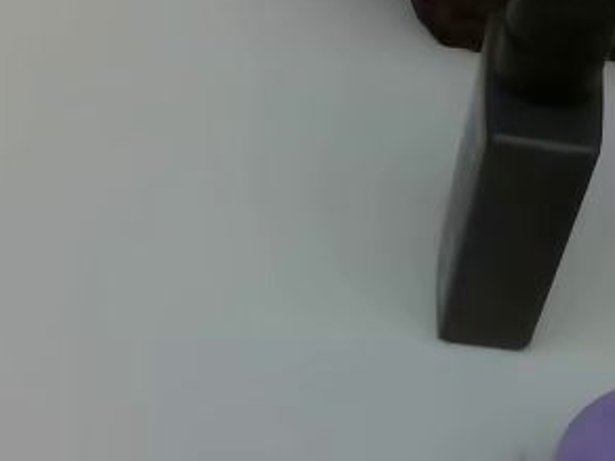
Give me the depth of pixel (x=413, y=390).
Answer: 42.7 cm
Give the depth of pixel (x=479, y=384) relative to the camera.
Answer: 42.9 cm
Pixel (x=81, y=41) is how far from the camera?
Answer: 52.8 cm
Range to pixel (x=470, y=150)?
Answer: 38.7 cm
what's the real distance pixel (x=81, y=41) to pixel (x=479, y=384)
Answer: 22.1 cm
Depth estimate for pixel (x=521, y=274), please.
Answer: 40.1 cm
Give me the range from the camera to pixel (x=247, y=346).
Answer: 43.5 cm
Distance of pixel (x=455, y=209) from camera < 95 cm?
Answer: yes
